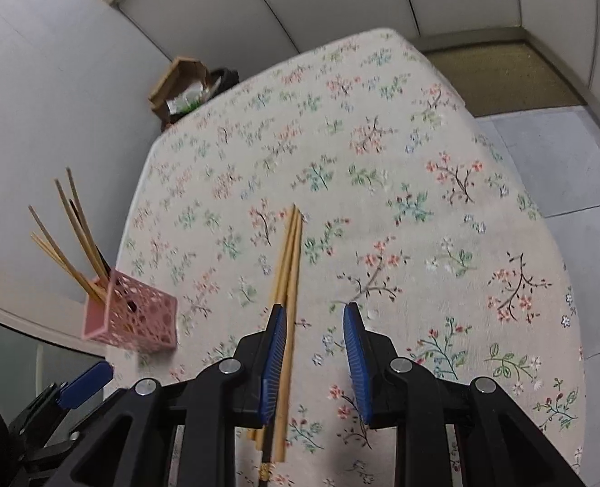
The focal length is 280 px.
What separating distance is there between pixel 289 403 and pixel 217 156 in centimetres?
35.8

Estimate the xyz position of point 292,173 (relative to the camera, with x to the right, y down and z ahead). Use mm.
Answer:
(-9, -81, 317)

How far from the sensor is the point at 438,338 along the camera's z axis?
0.582 ft

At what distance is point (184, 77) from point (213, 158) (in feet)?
1.769

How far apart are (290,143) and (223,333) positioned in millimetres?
241

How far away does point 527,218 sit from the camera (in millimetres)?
172

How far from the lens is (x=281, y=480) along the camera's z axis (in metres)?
0.179

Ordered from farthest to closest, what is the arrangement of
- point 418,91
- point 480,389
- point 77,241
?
point 77,241 > point 418,91 > point 480,389

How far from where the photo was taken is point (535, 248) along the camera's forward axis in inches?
6.33

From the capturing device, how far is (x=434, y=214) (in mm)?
219

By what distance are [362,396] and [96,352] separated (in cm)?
49.1

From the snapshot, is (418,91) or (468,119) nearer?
(468,119)

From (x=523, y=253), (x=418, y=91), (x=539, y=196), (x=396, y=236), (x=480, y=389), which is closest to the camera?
(x=480, y=389)

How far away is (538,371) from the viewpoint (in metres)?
0.126

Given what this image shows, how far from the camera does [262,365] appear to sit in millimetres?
81

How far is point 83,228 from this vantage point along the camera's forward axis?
0.717ft

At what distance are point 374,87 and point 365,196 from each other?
169mm

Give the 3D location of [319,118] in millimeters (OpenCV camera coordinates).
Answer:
(24, -161, 335)

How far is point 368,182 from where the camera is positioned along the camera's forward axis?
265 mm

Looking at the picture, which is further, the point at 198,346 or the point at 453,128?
the point at 198,346

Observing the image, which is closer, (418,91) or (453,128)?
(453,128)

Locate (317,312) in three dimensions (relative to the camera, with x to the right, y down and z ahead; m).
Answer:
(0.015, 0.059, 0.236)

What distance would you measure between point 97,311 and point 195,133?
1.207 ft
